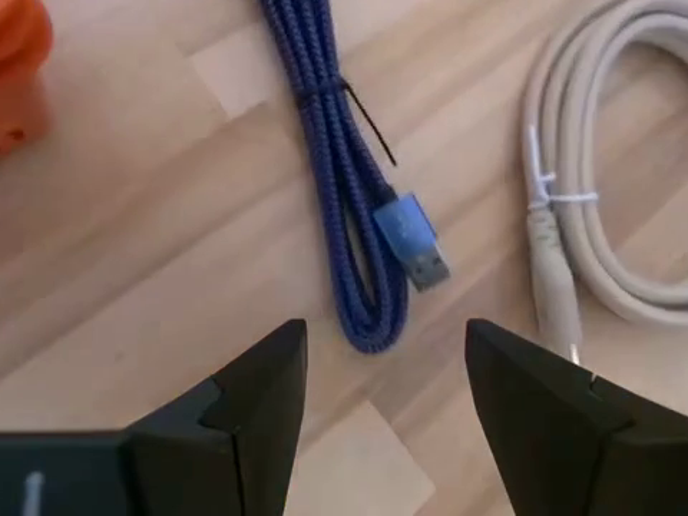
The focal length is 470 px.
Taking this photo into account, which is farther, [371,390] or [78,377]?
[371,390]

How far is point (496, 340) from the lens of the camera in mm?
92

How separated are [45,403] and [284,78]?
11.8cm

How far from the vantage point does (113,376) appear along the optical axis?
5.12 inches

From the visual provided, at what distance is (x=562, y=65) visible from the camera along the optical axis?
17.8 centimetres

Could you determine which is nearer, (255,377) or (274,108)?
(255,377)

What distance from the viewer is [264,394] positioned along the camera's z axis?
0.226ft

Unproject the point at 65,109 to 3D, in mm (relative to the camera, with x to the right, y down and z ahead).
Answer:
(-79, -42, 131)

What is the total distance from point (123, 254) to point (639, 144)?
0.20 meters

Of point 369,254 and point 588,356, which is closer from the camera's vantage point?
point 369,254

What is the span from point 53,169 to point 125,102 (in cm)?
2.8

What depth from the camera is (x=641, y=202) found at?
0.620 ft

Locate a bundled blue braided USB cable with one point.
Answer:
[343, 171]

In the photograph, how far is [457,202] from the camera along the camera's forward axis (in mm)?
165

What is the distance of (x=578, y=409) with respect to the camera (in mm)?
64

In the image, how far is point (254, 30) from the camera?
148 millimetres

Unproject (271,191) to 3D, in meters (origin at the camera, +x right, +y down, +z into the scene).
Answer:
(-0.023, -0.021, 0.146)

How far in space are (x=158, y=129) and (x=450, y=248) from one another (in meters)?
0.10

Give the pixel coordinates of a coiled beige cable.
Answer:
(661, 187)
